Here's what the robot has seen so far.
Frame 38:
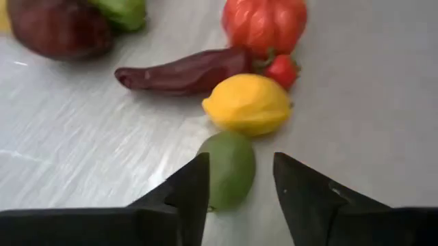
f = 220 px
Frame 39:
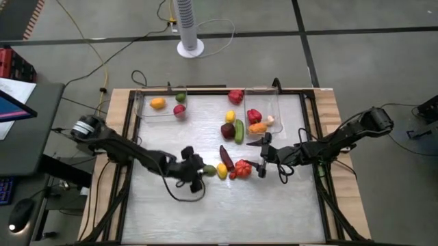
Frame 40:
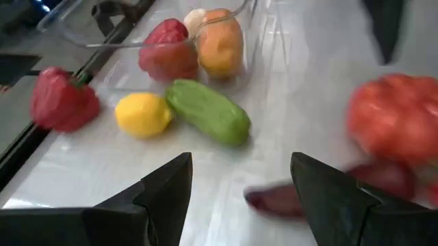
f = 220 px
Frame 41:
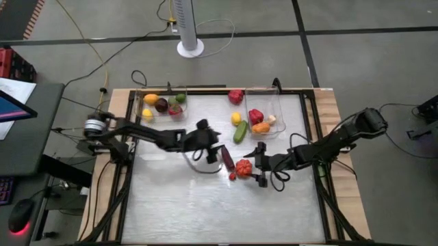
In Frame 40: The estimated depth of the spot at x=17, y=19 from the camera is 105 inches.
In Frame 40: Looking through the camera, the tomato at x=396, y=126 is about 7 inches away.
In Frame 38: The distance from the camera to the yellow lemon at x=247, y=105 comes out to 7 inches.
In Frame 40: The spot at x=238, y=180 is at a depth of 9 inches.
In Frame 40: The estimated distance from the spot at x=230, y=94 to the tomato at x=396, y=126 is 7 inches.
